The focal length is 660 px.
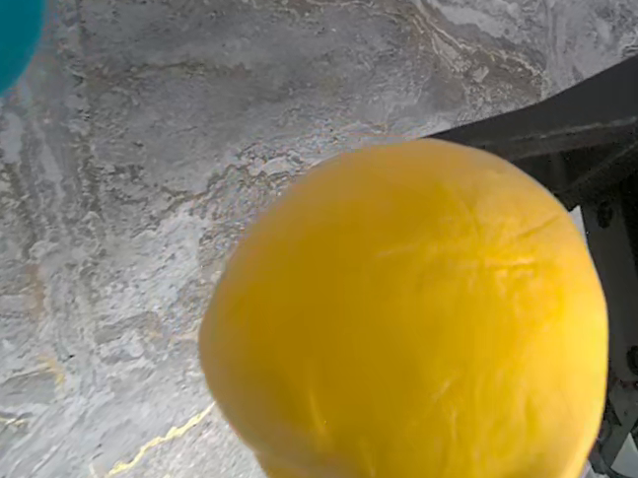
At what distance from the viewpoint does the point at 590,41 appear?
48.0cm

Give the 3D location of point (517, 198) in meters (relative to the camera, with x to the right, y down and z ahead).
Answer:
(0.036, -0.007, 0.117)

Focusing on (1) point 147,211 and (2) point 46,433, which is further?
(1) point 147,211

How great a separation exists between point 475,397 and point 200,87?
9.25 inches

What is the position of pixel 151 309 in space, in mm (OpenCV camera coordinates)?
(-68, 27, 295)

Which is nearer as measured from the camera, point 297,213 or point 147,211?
point 297,213

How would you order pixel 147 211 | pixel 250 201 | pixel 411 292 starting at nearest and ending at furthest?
pixel 411 292 → pixel 147 211 → pixel 250 201

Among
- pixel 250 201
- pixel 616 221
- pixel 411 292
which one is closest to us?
pixel 411 292

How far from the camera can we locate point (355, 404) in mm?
105

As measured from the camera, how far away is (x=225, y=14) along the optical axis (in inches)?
12.38

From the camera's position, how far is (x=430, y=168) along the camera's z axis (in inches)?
4.66

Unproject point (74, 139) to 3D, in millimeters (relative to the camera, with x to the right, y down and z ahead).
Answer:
(-94, -38, 278)

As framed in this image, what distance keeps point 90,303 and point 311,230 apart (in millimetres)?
189

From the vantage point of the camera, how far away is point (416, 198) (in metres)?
0.11

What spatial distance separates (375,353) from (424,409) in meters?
0.01

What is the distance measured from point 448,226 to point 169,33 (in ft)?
0.73

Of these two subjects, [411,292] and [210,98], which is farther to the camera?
[210,98]

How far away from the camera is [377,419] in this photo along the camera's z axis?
104 millimetres

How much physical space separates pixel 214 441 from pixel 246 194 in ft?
0.34

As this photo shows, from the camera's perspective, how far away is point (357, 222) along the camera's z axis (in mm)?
113

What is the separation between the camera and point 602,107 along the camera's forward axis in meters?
0.14

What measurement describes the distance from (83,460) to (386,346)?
21.0 centimetres

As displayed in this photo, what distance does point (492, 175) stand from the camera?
0.391ft
